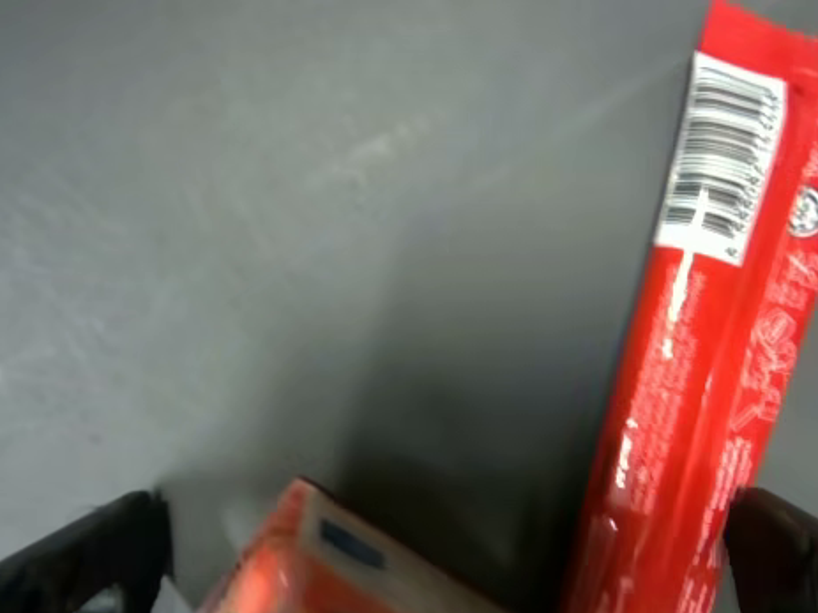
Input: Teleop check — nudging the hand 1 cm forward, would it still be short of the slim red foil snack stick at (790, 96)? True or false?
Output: true
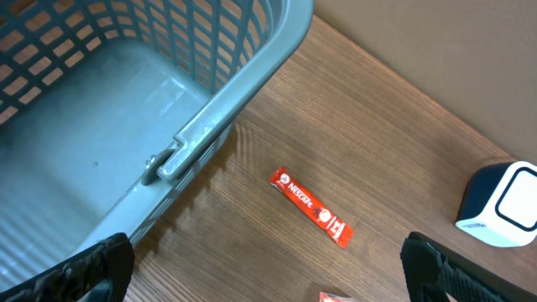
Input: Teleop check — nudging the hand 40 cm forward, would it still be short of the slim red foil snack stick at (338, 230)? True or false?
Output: false
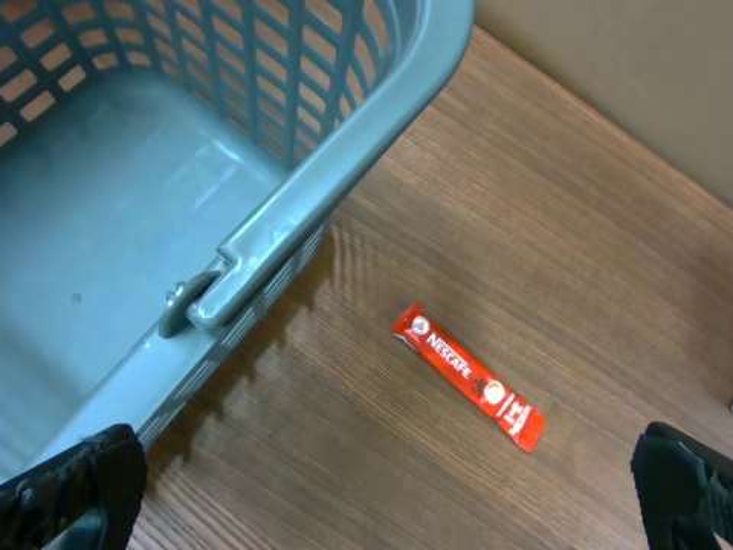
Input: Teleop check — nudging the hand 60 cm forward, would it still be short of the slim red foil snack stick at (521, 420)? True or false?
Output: false
